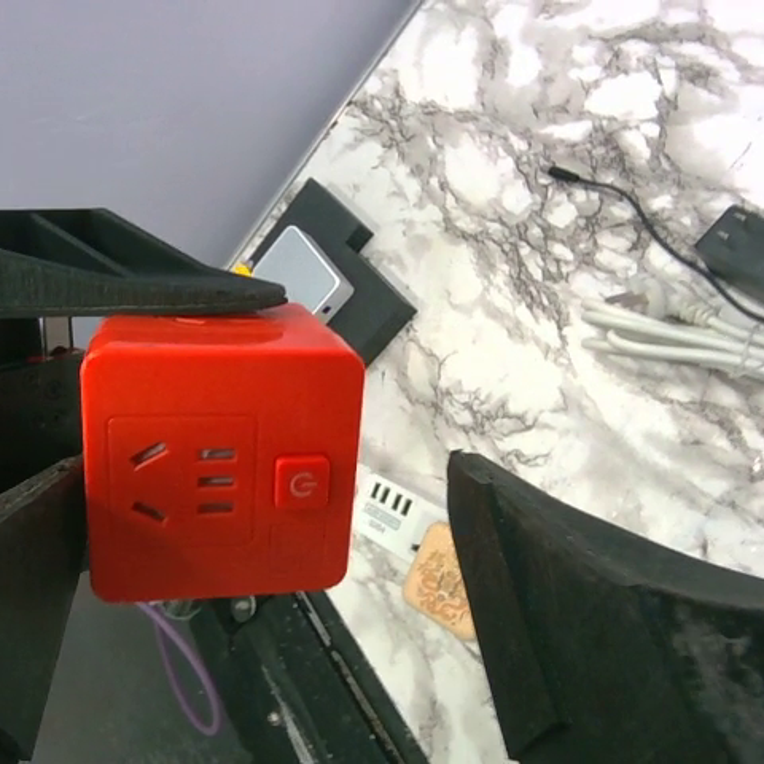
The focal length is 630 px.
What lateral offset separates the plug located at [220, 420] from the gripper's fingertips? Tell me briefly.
Probably 1.0 cm left.
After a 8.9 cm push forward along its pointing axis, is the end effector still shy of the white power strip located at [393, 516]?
Yes
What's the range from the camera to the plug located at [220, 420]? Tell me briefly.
About 12.9 cm from the camera.
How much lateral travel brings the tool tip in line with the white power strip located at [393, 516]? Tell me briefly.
Something like 8.1 cm right.
